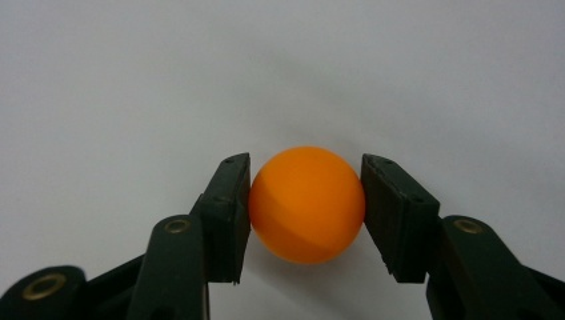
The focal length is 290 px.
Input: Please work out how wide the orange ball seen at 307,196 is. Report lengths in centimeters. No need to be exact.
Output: about 3 centimeters
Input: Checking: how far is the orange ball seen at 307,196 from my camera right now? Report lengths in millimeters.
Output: about 79 millimeters
